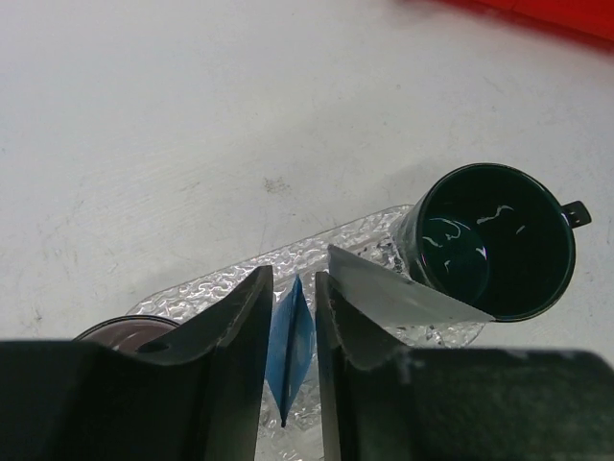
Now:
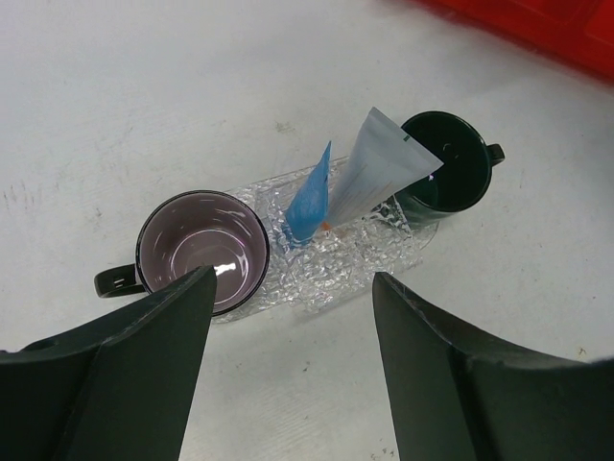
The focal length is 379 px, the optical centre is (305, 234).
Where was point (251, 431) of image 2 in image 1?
out of view
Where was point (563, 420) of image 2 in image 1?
on the gripper
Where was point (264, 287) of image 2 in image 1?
hidden
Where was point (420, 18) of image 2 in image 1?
[452, 24]
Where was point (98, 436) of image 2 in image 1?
on the gripper
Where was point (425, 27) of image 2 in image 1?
[460, 35]
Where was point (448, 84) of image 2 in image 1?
[495, 108]
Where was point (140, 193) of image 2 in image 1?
[91, 286]
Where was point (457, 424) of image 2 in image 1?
on the gripper
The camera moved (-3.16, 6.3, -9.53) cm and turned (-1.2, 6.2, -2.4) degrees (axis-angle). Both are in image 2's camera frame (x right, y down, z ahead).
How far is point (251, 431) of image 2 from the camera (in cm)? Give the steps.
Match in image 1: out of view, so can't triangulate
Depth: about 32.2 cm
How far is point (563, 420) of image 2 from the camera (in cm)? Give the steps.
Match in image 1: it moves with the camera, so can't triangulate
Depth: about 4.4 cm
